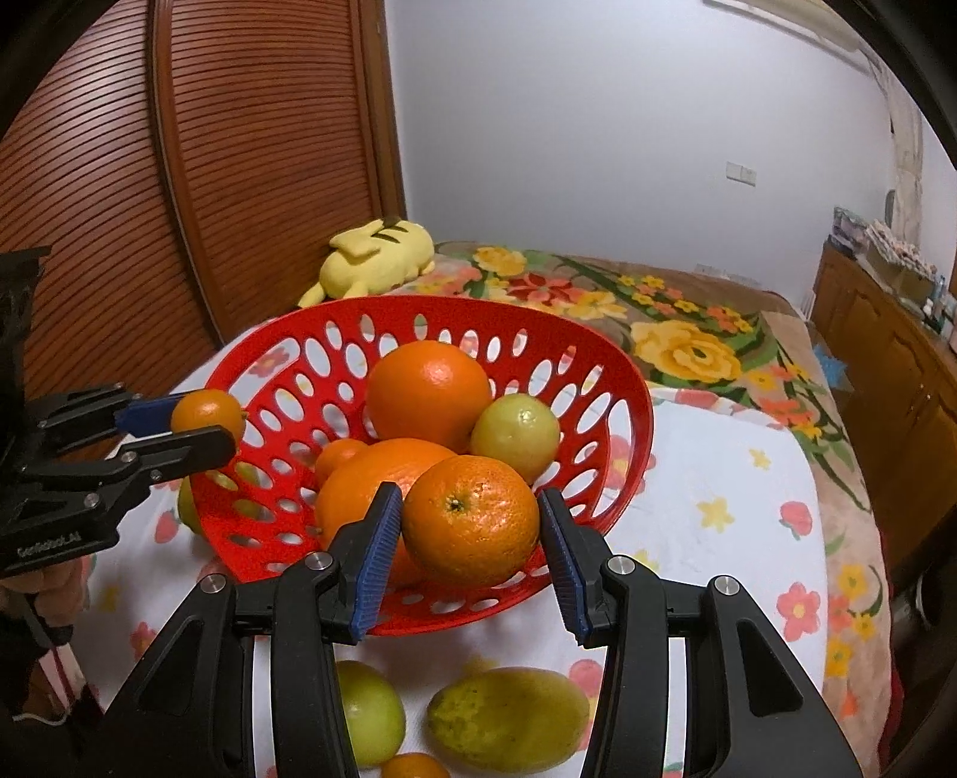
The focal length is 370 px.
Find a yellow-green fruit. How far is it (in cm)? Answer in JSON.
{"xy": [516, 430], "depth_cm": 19.1}
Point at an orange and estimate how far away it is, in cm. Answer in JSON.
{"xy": [470, 517], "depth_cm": 10.1}
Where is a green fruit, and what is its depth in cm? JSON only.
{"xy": [530, 708], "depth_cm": 9.9}
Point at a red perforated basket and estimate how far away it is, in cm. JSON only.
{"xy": [257, 514], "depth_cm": 17.7}
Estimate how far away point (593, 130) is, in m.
1.429
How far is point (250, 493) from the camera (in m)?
0.177
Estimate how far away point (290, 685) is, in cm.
4.3
